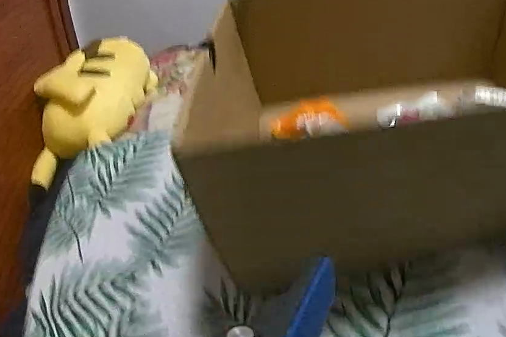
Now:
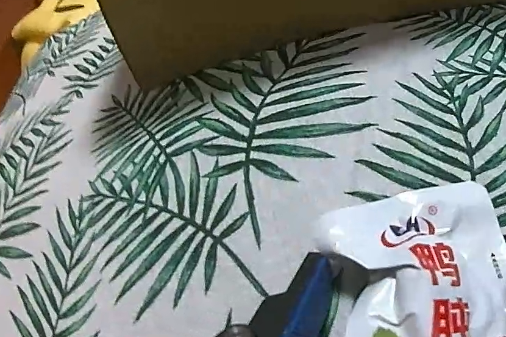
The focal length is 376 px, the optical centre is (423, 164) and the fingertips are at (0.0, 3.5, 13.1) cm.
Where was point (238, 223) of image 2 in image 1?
out of view
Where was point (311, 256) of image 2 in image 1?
out of view
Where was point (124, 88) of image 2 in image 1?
[217, 281]
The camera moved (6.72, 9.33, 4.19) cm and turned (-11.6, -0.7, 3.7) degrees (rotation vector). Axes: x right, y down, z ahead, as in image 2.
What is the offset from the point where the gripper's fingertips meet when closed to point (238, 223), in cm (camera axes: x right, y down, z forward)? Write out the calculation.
Match in image 1: out of view, so can't triangulate
Estimated depth ≈ 13.6 cm
Right of the camera ≈ -7.4 cm
Down from the camera ≈ 2.4 cm
From the fingertips = (right, down, depth) - fingertips = (-7.4, 2.4, 13.6) - (0.0, 3.5, 13.1) = (-7.4, -1.1, 0.5) cm
Would the fingertips close on that exact spot? no
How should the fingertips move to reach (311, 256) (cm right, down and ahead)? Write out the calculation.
Match in image 1: out of view, so can't triangulate
Estimated depth ≈ 11.3 cm
Right of the camera ≈ -3.6 cm
Down from the camera ≈ 2.9 cm
From the fingertips = (right, down, depth) - fingertips = (-3.6, 2.9, 11.3) - (0.0, 3.5, 13.1) = (-3.6, -0.6, -1.8) cm
Would the fingertips close on that exact spot? maybe
